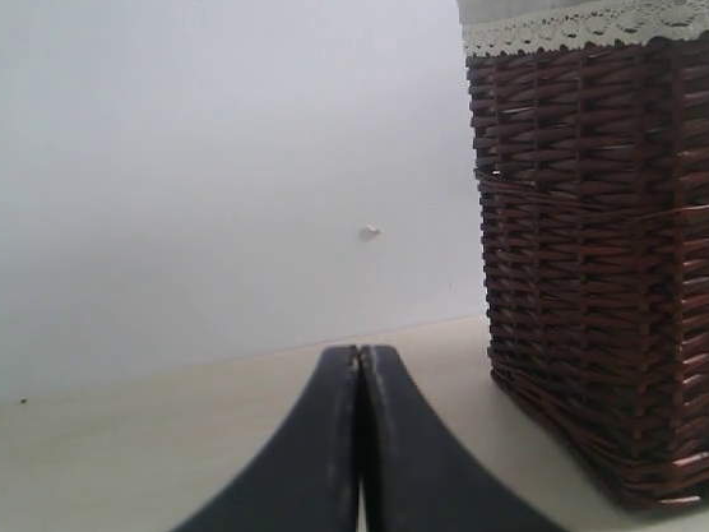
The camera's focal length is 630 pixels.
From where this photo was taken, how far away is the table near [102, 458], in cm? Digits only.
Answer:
55.5
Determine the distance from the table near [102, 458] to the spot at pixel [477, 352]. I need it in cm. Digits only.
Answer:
37.0
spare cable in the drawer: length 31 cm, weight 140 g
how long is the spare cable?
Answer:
31 cm
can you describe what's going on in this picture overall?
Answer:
a dark gripper pokes in from the bottom of the frame, over a mostly empty pale surface. on the right there's a tall reddish-brown woven basket with a white lacy trim near the top. behind it all is a plain whitish wall with a small mark on it.
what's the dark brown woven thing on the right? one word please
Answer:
basket
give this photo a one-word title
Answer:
wickerwork
